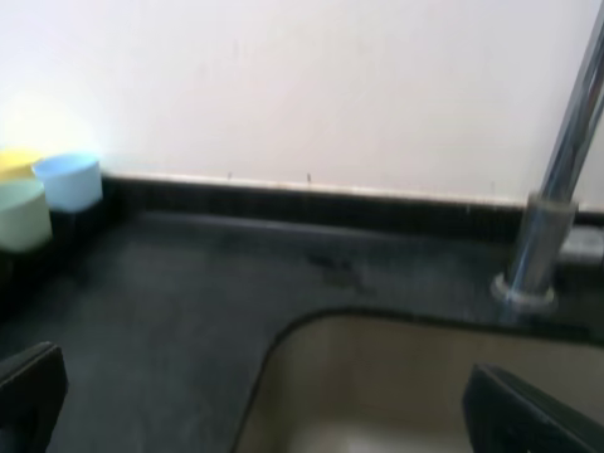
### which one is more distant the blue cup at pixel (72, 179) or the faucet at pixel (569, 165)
The blue cup is deeper.

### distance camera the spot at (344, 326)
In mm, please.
Estimated at 390 millimetres.

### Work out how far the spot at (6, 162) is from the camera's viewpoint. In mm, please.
It's about 482 millimetres away.

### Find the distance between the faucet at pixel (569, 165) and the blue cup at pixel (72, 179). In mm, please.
Roughly 487 millimetres in a straight line.

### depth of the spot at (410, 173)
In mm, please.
The depth is 477 millimetres.

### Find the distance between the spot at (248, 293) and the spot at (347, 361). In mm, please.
My estimate is 119 millimetres.

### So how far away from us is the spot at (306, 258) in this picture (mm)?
453 millimetres, roughly.

